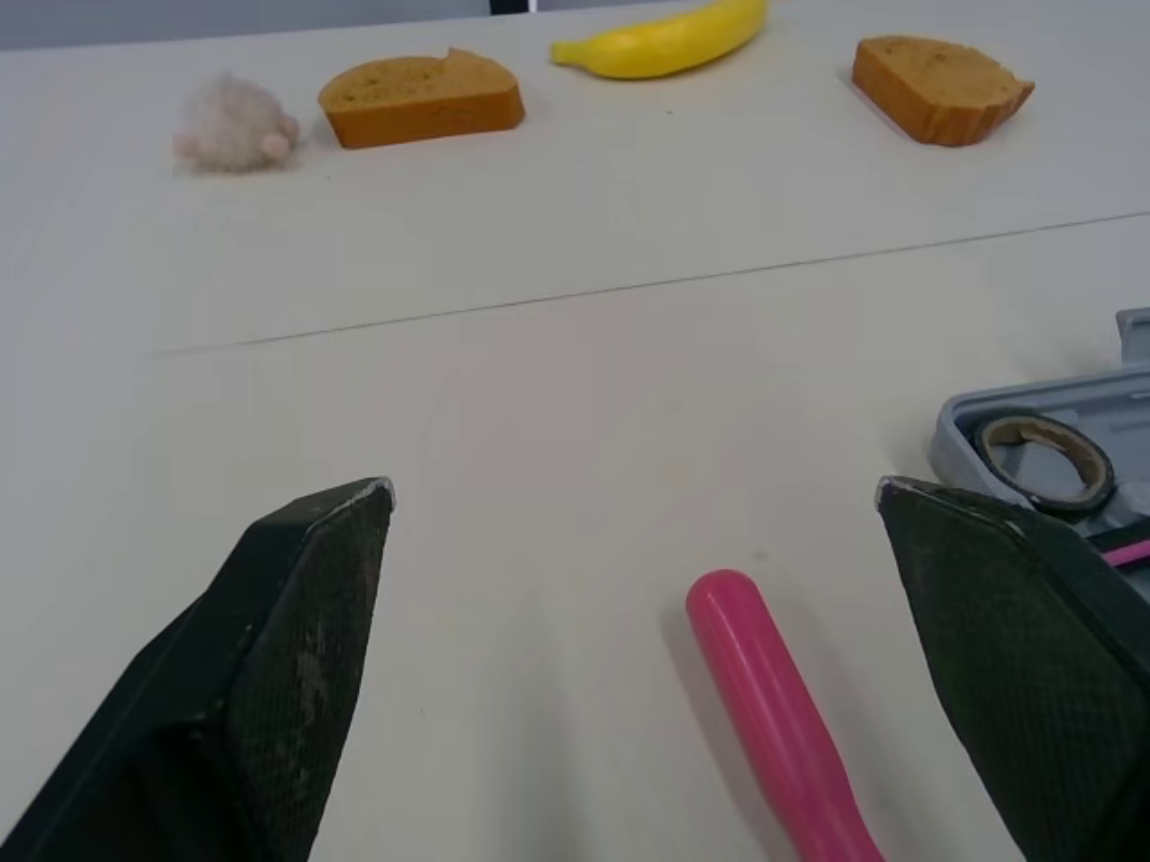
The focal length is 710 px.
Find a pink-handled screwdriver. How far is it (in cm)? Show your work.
Position in the image: (787, 744)
Opposite edges: (743, 739), (816, 708)
Span in the image = sqrt((816 - 743)^2 + (739 - 708)^2) = 79 px
Actual span: about 2.0 cm
Distance = focal length * actual span / span in the image = 710 * 2.0 / 79 = 18.0 cm
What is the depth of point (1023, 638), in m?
0.071
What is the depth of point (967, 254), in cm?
34.2
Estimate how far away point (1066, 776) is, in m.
0.065
